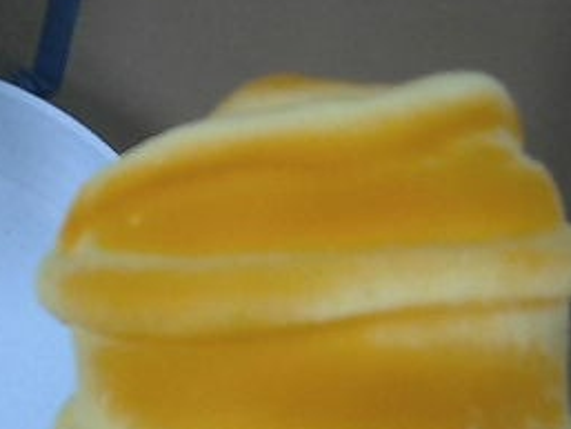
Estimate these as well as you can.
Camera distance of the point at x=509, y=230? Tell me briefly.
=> The camera is 12.0 centimeters from the point at x=509, y=230.
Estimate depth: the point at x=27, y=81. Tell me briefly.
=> About 33.1 centimeters from the camera.
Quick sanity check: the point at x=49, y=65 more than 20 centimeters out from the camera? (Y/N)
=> Y.
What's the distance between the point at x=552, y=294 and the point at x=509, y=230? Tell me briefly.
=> ~1.0 centimeters
